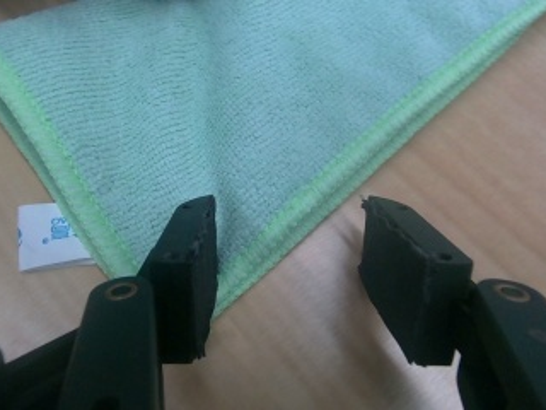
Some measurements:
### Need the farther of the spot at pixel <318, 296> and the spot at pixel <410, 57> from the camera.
spot at pixel <410, 57>

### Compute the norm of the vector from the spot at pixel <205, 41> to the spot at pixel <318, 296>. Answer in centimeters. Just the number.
10.0

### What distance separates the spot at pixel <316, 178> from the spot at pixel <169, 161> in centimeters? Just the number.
4.8

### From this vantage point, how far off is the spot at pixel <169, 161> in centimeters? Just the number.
12.0

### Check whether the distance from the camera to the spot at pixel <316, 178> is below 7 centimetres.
no

